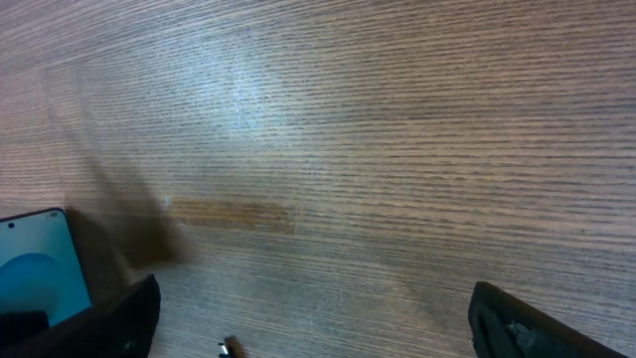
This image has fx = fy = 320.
**Going 8 inches along the direction the fingers point: short of the phone at 43,283 still? Write 1 for yes and 0 for no.**
0

**What lateral offset do the fingertips have to make up to be aligned with the phone at 43,283?**
That's 7.2 inches to the left.

